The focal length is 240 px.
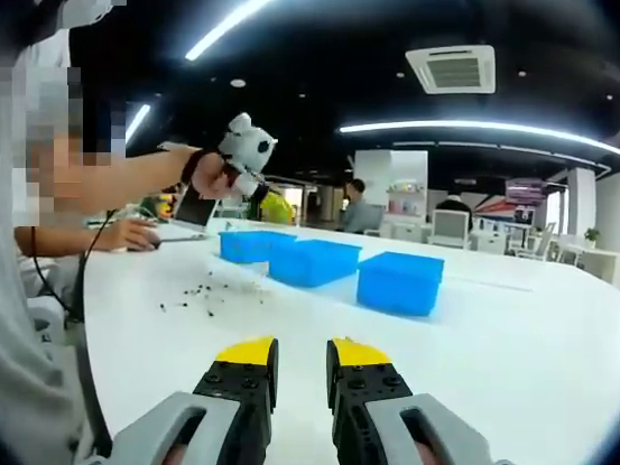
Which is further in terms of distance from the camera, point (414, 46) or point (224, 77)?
point (224, 77)

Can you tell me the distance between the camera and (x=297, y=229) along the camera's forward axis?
1366mm

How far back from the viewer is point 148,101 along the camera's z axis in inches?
115.92

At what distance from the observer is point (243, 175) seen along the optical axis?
1.073ft

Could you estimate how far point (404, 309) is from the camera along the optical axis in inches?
11.07

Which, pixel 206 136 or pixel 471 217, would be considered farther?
pixel 206 136

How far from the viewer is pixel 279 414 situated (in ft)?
0.381

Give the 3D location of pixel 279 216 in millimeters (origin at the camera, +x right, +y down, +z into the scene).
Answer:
(-41, -21, 316)

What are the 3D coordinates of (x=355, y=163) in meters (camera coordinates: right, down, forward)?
(0.972, -1.456, 4.762)

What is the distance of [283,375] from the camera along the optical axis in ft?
0.514

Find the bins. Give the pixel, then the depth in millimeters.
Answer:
(313, 260), 366 millimeters

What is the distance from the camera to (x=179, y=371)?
0.137 m

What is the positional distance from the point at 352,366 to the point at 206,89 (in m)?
3.933

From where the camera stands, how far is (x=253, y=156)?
1.188ft

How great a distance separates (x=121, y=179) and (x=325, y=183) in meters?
4.729

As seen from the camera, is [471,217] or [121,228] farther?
[471,217]

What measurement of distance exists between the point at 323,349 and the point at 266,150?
1.017 feet

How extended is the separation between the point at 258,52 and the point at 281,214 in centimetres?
279.2
